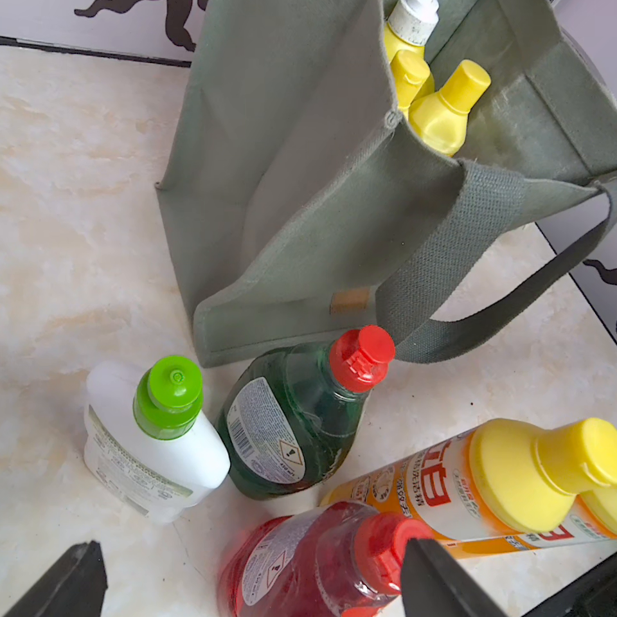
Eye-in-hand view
(1) Which way does the white bottle at [157, 456] travel if it's shoved inward, toward the photo's middle, left or right?
Solution: right
(2) Is it true that the white bottle at [157, 456] is anywhere but the left half of the image?
Solution: no
